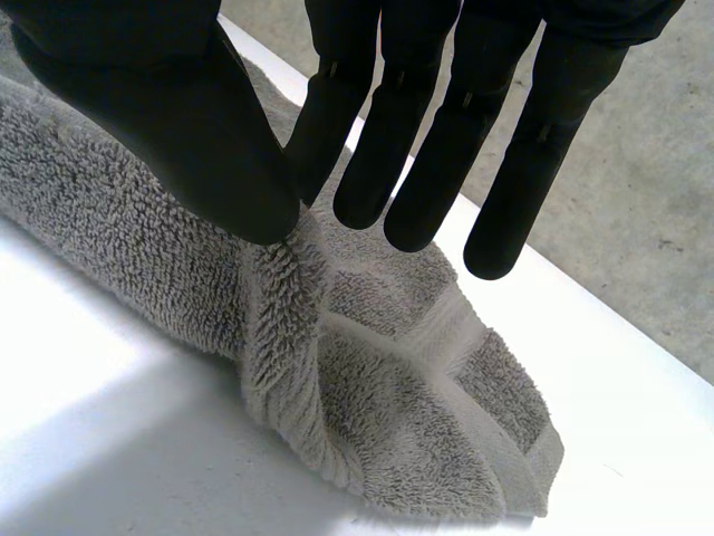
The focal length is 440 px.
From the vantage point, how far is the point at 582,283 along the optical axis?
61.3cm

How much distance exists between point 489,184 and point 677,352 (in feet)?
1.099

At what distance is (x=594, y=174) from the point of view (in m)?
0.583

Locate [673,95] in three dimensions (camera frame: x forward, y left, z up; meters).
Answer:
(0.526, -0.387, 0.204)

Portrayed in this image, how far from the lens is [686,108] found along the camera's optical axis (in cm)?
52.3

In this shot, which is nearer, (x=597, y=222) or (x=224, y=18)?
(x=597, y=222)

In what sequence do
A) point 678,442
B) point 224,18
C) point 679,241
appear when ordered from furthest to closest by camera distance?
point 224,18 > point 679,241 > point 678,442

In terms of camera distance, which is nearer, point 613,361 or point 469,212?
point 613,361

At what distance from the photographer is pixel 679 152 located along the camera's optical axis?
53.4 centimetres

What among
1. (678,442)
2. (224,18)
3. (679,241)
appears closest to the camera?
(678,442)

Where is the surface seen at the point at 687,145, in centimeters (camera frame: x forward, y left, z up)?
(52.9, -40.7, 14.4)

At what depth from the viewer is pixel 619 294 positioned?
1.955ft

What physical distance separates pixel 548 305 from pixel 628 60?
32.5 cm

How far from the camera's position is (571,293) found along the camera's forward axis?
559mm

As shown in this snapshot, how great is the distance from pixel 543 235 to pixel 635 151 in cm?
15.2

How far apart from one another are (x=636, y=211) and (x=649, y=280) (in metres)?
0.094

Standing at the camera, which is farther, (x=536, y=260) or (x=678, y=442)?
(x=536, y=260)

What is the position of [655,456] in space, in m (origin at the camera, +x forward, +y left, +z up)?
(0.348, -0.242, -0.153)

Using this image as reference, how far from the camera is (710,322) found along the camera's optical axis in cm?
55.2

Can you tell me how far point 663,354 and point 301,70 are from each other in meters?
0.687

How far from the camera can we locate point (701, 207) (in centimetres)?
53.5

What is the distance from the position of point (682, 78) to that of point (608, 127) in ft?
0.290

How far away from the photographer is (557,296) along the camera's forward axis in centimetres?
52.8
